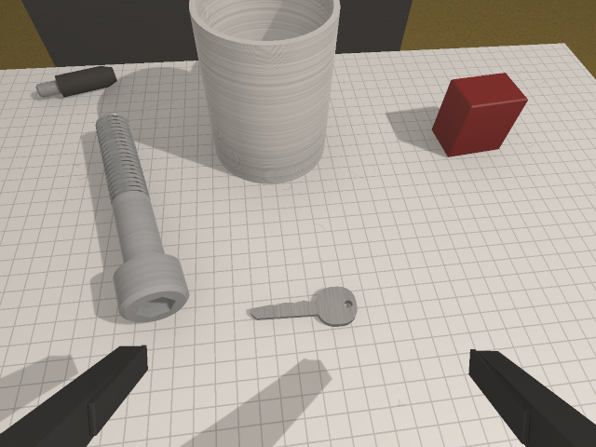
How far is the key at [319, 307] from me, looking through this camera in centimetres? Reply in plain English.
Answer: The key at [319, 307] lies at roughly 20.2 cm from the camera.
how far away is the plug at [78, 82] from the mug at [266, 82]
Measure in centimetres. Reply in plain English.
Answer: The mug at [266, 82] and the plug at [78, 82] are 16.6 cm apart.
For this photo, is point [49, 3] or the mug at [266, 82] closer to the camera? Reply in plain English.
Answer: Of point [49, 3] and the mug at [266, 82], nearest the camera position is the mug at [266, 82].
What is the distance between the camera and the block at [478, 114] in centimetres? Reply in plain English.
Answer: Looking through the camera, the block at [478, 114] is about 24.0 cm away.
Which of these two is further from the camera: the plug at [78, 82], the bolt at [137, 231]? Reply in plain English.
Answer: Comparing the bolt at [137, 231] and the plug at [78, 82], the more distant object is the plug.
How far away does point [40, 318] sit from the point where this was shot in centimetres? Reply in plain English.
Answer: The estimated depth of point [40, 318] from the camera is 19.8 cm.
